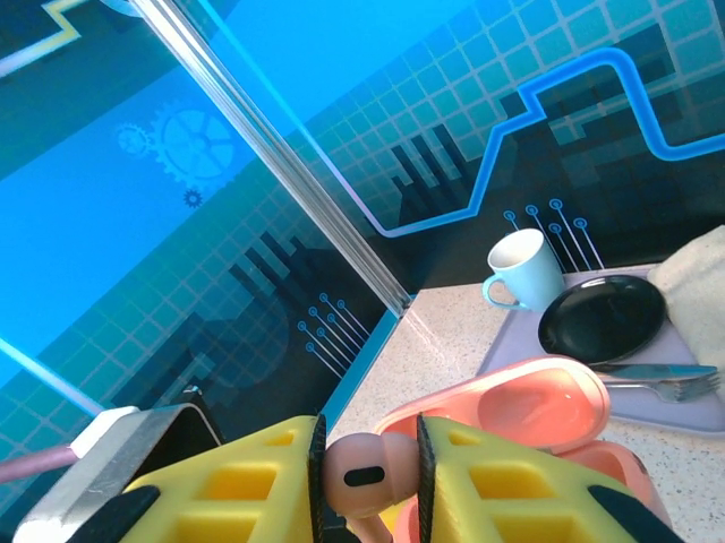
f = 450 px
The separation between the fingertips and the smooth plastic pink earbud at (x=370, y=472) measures 0.5 in.
